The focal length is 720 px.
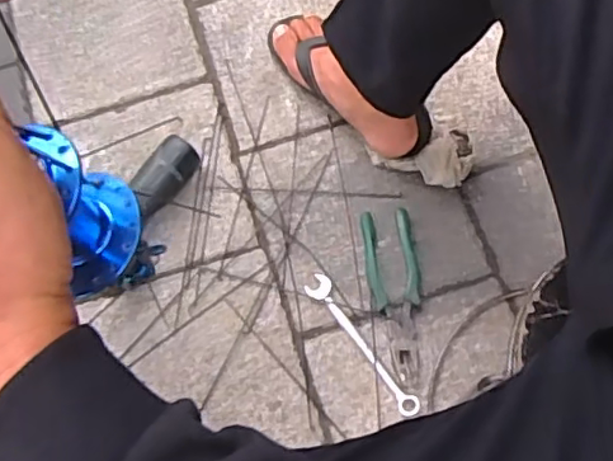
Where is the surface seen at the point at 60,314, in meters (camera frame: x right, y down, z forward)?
(-0.092, 0.031, 0.270)

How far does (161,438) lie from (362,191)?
0.673 metres

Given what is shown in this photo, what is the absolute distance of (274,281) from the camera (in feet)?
2.839

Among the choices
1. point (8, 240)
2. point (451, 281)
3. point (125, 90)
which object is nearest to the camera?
point (8, 240)

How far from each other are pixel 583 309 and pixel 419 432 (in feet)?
0.426

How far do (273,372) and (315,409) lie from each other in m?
0.063

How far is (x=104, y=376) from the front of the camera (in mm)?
274

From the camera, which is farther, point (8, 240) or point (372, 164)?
point (372, 164)

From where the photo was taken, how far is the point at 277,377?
2.724 feet

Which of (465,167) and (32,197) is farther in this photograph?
(465,167)

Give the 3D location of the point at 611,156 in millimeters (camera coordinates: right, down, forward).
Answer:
(190, -46, 454)

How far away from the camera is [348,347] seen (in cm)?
83.6

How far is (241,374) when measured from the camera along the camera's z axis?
0.833m

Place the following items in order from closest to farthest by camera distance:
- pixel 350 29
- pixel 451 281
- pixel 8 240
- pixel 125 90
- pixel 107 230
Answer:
pixel 8 240, pixel 107 230, pixel 350 29, pixel 451 281, pixel 125 90

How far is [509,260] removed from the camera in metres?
0.867

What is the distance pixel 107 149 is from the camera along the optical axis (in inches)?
37.06

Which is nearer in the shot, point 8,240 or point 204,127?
point 8,240

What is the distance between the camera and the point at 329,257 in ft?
2.880

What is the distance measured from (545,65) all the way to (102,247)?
32.3 centimetres

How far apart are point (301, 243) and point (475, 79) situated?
319 mm

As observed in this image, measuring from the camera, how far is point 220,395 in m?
0.826

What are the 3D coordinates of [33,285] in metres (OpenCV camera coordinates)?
(-0.099, 0.020, 0.262)

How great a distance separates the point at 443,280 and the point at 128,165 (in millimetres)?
421
